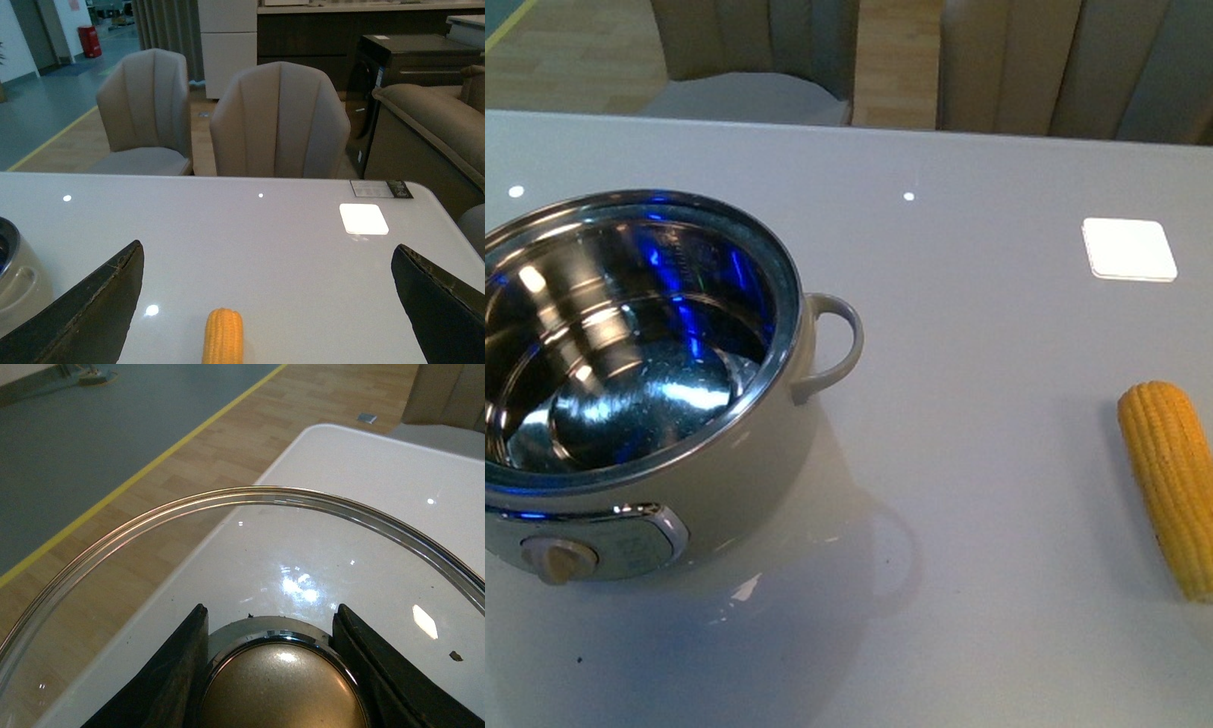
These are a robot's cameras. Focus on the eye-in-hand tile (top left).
How far across, left or right, is the pot at x=18, y=286 from the jaws? Use cm.
Answer:
left 29.1 cm
Operator check: the corn at x=223, y=338 left or right of TCP?
Answer:
left
How far away along the pointing direction is the pot at x=18, y=286 from the gripper fingertips? Use cm.
Answer:
18.4 cm
How far to go forward till I'm level with the corn at x=223, y=338? Use cm.
Answer:
13.9 cm
